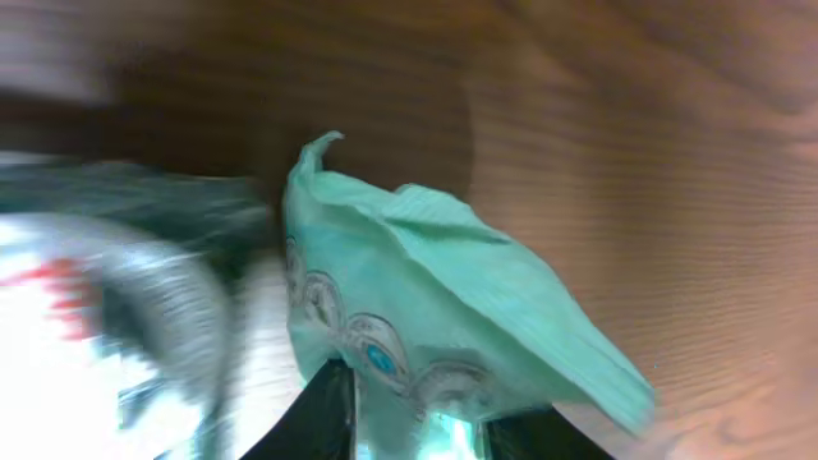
Pointing the fingers straight at the green packet at 422,294 calls for a shift of 0.00 m to the right and 0.03 m up.
The green packet at 422,294 has a depth from the camera of 0.07 m.
